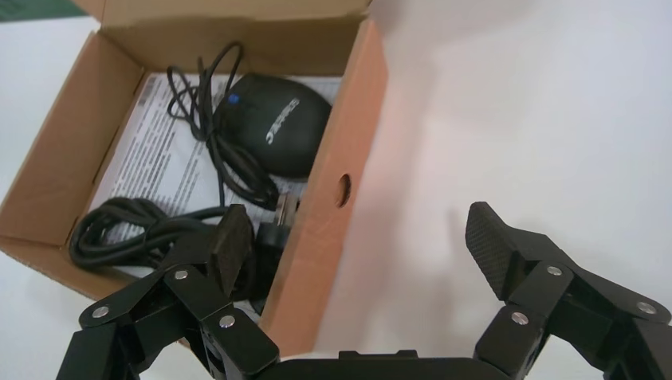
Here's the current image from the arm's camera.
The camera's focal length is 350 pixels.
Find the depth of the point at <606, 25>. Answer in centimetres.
18.1 centimetres.

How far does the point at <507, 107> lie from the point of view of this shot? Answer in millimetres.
187 millimetres.

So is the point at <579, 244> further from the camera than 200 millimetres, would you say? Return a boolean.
false

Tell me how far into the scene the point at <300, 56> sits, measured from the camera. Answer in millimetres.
It's about 218 millimetres away.

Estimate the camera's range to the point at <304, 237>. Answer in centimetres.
It's 15.1 centimetres away.

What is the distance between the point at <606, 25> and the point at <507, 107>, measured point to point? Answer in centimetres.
About 6.5 centimetres, straight-line.

